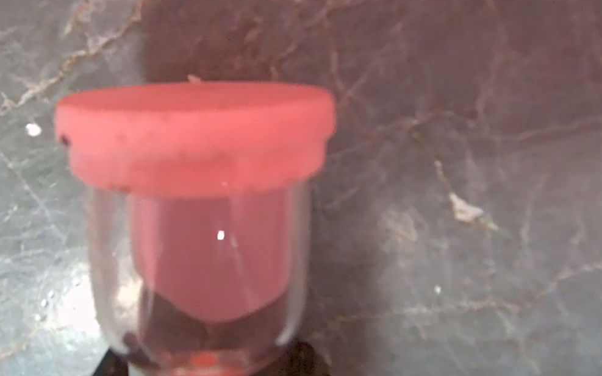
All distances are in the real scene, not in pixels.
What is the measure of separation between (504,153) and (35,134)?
3.96 inches

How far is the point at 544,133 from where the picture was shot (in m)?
0.10

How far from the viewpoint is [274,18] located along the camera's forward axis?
0.08 metres

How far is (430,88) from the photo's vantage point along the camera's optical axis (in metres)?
0.09

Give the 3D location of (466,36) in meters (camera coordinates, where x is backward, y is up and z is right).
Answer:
(-0.088, 0.028, 0.031)

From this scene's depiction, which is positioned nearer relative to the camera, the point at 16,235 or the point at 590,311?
the point at 16,235

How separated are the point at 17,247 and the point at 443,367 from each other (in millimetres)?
103

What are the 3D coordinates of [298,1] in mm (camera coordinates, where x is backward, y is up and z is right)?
(-82, 35, -1)

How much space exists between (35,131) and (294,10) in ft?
0.20

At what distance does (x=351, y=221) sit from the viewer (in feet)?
0.32

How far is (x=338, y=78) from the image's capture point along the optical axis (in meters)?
0.09

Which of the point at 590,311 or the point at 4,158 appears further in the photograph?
the point at 590,311

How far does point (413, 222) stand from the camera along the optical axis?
98mm

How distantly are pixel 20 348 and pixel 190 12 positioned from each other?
3.48 inches

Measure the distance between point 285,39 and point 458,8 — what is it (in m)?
0.03

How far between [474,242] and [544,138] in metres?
0.02

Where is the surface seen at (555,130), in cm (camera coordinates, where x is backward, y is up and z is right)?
(-9.6, 1.2, 4.9)

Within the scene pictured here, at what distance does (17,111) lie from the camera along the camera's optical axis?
0.08 m

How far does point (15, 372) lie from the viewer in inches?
3.80

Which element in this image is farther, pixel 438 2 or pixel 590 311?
pixel 590 311

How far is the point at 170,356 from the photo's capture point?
6.9cm
